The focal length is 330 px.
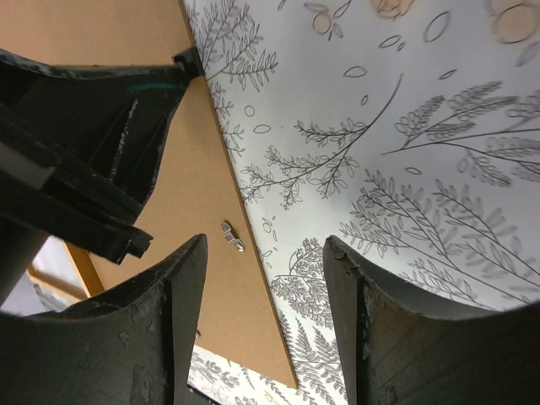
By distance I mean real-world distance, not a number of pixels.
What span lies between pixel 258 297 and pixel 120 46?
0.189m

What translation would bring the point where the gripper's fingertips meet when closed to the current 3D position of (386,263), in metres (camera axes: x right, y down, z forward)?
(0.057, 0.010, 0.005)

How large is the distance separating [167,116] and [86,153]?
0.049m

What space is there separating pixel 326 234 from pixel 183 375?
9.4 cm

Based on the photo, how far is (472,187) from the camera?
0.390 feet

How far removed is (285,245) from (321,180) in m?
0.051

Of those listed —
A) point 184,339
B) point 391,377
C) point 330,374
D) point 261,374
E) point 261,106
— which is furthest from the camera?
point 261,374

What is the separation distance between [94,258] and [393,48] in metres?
0.405

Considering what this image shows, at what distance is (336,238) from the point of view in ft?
0.457

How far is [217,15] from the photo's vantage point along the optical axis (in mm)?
158

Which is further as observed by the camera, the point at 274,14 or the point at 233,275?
the point at 233,275

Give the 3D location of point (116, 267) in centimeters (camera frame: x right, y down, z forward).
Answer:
(-17.1, 7.2, 37.1)

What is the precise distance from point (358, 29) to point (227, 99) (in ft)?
0.254

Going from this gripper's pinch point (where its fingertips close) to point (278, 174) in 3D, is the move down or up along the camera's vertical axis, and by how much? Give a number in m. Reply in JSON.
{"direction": "up", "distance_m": 0.033}

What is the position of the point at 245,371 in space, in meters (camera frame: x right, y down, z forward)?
(-0.020, 0.144, 0.282)

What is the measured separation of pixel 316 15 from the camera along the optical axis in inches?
5.10

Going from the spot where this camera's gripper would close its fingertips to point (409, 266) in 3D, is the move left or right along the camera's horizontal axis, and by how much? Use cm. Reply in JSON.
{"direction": "right", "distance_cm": 6.5}

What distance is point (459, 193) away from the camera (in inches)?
4.82

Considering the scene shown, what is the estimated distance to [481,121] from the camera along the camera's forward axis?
110mm

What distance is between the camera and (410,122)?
124mm

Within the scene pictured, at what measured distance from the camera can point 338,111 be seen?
0.458 feet

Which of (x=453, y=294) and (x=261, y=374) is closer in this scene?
(x=453, y=294)

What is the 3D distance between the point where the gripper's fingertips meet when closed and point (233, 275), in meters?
0.094

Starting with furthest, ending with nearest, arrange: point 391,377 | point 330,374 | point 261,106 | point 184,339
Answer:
point 330,374, point 261,106, point 184,339, point 391,377

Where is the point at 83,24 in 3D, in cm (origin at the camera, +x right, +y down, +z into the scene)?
(-12.9, -12.5, 22.9)

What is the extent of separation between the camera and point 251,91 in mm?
163

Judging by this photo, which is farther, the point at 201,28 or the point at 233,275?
the point at 233,275
